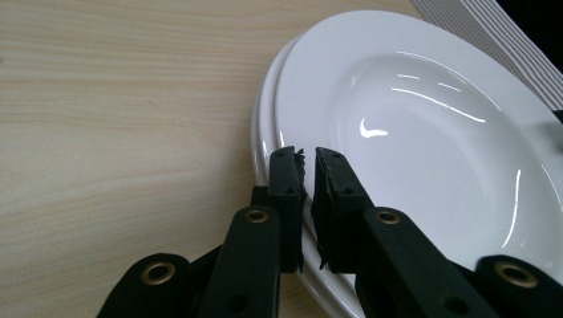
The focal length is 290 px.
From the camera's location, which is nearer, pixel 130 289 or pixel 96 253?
pixel 130 289

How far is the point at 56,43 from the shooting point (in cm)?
15.8

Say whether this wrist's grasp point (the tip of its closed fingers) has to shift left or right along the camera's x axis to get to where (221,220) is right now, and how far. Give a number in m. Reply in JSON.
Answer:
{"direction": "left", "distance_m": 0.040}

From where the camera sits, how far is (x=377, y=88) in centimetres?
19.9

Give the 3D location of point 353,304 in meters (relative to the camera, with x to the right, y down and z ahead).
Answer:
(0.022, 0.044, 0.087)

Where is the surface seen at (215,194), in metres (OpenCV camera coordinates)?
(-0.035, 0.018, 0.152)

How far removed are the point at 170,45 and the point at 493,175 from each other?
0.237m

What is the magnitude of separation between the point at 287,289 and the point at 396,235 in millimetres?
93

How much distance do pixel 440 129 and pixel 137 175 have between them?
0.201m

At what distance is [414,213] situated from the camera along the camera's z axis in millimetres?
176

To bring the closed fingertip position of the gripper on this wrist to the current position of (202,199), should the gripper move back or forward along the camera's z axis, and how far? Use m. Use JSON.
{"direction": "forward", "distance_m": 0.035}

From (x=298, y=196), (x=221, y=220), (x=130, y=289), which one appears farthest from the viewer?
(x=221, y=220)

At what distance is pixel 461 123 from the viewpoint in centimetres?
21.1

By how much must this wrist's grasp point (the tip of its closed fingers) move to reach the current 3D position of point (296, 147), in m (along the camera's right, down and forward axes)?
(-0.003, -0.012, 0.007)

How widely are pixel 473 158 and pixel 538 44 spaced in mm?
512

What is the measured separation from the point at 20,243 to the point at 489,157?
0.883ft

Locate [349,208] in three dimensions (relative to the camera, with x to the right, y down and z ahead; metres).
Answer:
(0.018, 0.013, 0.076)

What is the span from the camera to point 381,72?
0.196m

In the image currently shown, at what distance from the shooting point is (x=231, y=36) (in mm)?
215

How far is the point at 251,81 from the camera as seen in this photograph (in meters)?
0.201

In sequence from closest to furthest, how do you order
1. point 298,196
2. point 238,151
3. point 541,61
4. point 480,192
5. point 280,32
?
point 298,196
point 238,151
point 480,192
point 280,32
point 541,61

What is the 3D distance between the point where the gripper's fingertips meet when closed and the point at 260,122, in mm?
30

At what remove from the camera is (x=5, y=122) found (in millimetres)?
130

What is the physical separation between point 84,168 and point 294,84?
0.352 ft

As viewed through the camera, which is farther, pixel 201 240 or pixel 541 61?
pixel 541 61

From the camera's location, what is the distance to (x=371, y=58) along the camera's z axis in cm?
18.6
